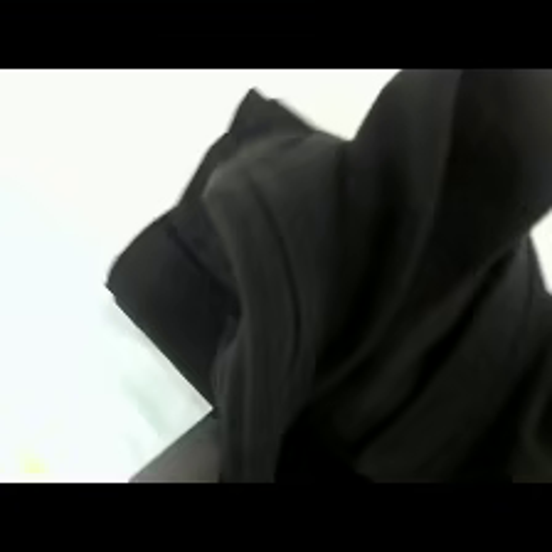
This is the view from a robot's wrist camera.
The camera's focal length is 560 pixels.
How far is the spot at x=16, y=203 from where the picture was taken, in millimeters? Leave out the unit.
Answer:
387
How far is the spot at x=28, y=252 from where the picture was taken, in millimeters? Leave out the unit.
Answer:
380
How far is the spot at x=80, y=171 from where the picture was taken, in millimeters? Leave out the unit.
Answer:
361
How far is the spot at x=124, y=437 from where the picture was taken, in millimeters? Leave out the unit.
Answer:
342
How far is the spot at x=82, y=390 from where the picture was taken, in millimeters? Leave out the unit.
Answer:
357
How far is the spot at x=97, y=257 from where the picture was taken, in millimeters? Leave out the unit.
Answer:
352
